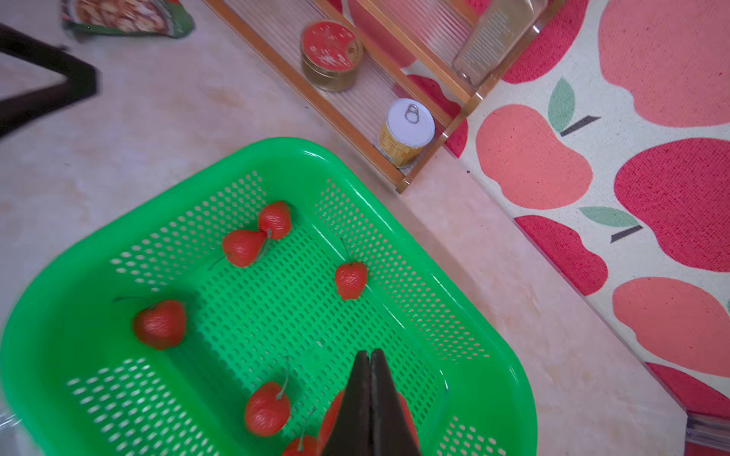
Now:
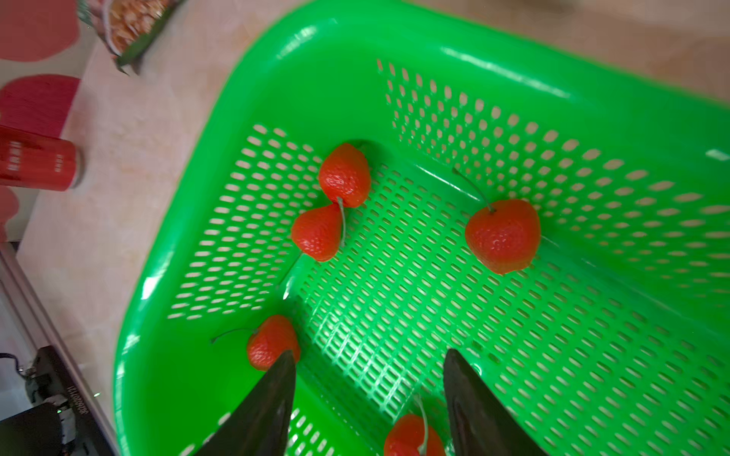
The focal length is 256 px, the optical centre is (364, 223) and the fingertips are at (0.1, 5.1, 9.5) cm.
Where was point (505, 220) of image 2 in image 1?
[354, 269]
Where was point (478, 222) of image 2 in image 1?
[342, 268]
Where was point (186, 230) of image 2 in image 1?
[167, 210]
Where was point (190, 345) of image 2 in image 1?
[99, 294]
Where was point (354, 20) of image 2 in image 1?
[328, 161]
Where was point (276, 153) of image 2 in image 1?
[250, 188]
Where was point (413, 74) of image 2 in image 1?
[341, 191]
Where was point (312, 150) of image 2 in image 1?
[265, 196]
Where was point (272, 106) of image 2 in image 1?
[267, 166]
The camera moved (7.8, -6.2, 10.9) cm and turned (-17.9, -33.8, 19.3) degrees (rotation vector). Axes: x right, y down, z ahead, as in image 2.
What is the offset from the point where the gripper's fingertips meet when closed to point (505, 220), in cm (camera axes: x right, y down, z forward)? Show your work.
Match in image 1: (354, 269)
Lens distortion: small, but non-square pixels can throw off triangulation
Estimated depth ≈ 14.6 cm
Right of the camera = (x − centre x) × depth ÷ focal length = (505 − 364) × 14.6 ÷ 256 = 8.0 cm
Down from the camera = (y − centre y) × depth ÷ focal length = (220 − 223) × 14.6 ÷ 256 = -0.2 cm
Offset = (right, down, depth) − fingertips = (8.0, -0.2, 14.6) − (0.1, 5.1, 9.5) = (7.9, -5.3, 5.1) cm
Would the fingertips close on that exact spot? no
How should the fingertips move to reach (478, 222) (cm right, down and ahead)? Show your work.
Match in image 1: (342, 268)
Lens distortion: small, but non-square pixels can throw off triangulation
Estimated depth ≈ 15.6 cm
Right of the camera = (x − centre x) × depth ÷ focal length = (478 − 364) × 15.6 ÷ 256 = 6.9 cm
Down from the camera = (y − centre y) × depth ÷ focal length = (222 − 223) × 15.6 ÷ 256 = -0.1 cm
Offset = (right, down, depth) − fingertips = (6.9, -0.1, 15.6) − (0.1, 5.1, 9.5) = (6.8, -5.2, 6.1) cm
Would the fingertips close on that exact spot? no
